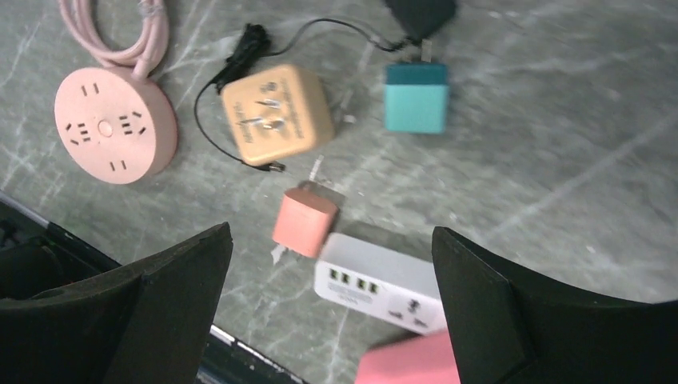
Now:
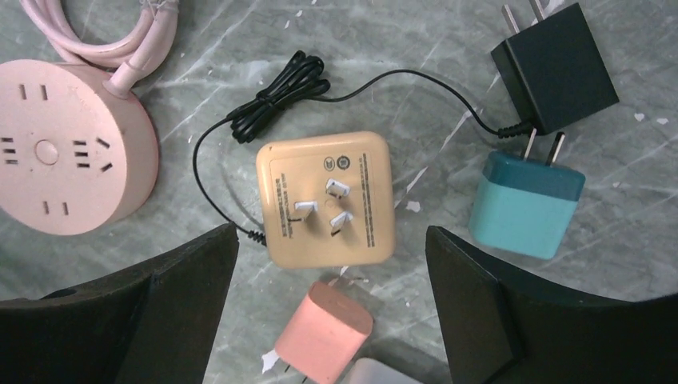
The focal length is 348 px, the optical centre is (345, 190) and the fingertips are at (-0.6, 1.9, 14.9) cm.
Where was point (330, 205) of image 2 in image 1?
[269, 115]
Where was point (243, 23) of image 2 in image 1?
[210, 13]
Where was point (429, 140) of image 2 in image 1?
[349, 67]
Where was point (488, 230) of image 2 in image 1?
[391, 120]
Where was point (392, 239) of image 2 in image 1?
[313, 130]
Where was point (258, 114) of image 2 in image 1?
[229, 73]
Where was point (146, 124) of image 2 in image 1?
[163, 98]
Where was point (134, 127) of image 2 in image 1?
[154, 101]
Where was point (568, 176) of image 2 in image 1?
[435, 67]
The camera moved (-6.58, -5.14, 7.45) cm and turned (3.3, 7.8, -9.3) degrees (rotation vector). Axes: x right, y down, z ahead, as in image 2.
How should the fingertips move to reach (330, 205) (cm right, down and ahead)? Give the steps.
Same point in image 1: (269, 115)
Lens distortion: small
Corrected for the turn = (269, 115) rotated by (-3.3, -7.8, 9.3) degrees = (231, 118)
Shift in x = 231 − 330 = -99 px
Pixels from centre = 231 − 345 = -114 px
Depth = (focal length × move right − pixels from centre × move ahead) / shift = (348 × (-6.58) − (-114) × 7.45) / (-99) = (-2289.84 − (-849.3)) / (-99) = -1440.54 / (-99) = 14.6 cm
Right of the camera = (x − centre x) × depth / focal length = (330 − 345) × 14.6 / 348 = -0.6 cm
Down from the camera = (y − centre y) × depth / focal length = (205 − 190) × 14.6 / 348 = 0.6 cm
Offset = (right, down, depth) − fingertips = (-0.6, 0.6, 14.6) − (-0.6, 1.9, 14.9) = (0.0, -1.3, -0.3) cm
If I closed now, would that point be between the fingertips? maybe
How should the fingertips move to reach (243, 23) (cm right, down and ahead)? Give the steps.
Same point in image 1: (210, 13)
Lens distortion: small
Corrected for the turn = (210, 13) rotated by (-3.3, -7.8, 9.3) degrees = (188, 4)
Shift in x = 188 − 243 = -55 px
Pixels from centre = 188 − 345 = -157 px
Depth = (focal length × move right − pixels from centre × move ahead) / shift = (348 × (-6.58) − (-157) × 7.45) / (-55) = (-2289.84 − (-1169.65)) / (-55) = -1120.19 / (-55) = 20.4 cm
Right of the camera = (x − centre x) × depth / focal length = (243 − 345) × 20.4 / 348 = -6.0 cm
Down from the camera = (y − centre y) × depth / focal length = (23 − 190) × 20.4 / 348 = -9.8 cm
Offset = (right, down, depth) − fingertips = (-6.0, -9.8, 20.4) − (-0.6, 1.9, 14.9) = (-5.4, -11.7, 5.5) cm
If I closed now, would that point be between the fingertips? no
